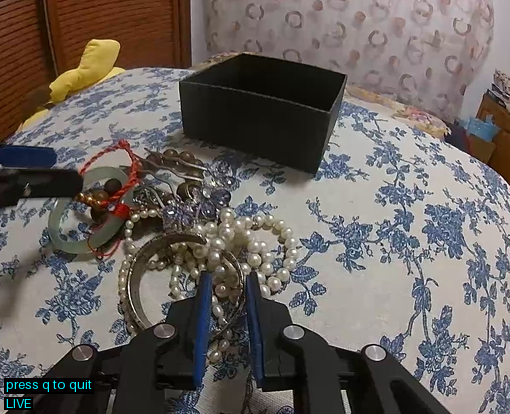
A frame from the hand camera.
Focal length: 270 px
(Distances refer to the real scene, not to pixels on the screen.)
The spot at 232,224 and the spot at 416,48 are 213.2 centimetres apart.
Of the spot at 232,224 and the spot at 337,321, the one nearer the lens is the spot at 337,321.
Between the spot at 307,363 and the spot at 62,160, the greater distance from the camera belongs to the spot at 62,160.
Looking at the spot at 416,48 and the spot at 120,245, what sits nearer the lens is the spot at 120,245.
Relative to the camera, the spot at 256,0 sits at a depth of 164.2 centimetres.
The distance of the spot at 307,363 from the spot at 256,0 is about 230.7 centimetres.
